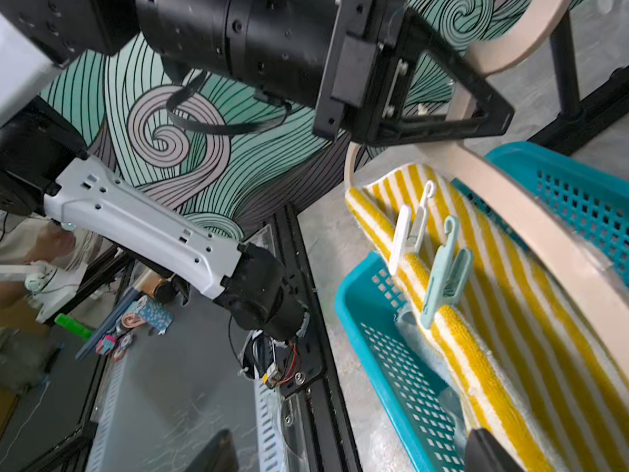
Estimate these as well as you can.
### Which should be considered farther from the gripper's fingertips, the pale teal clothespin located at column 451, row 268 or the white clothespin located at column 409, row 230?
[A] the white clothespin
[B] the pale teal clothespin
[A] the white clothespin

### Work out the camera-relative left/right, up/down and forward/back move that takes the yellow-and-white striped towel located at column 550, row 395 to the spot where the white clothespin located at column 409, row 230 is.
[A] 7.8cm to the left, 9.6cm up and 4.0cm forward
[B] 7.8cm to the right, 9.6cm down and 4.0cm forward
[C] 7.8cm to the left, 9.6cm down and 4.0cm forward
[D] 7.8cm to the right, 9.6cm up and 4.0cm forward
[A] 7.8cm to the left, 9.6cm up and 4.0cm forward

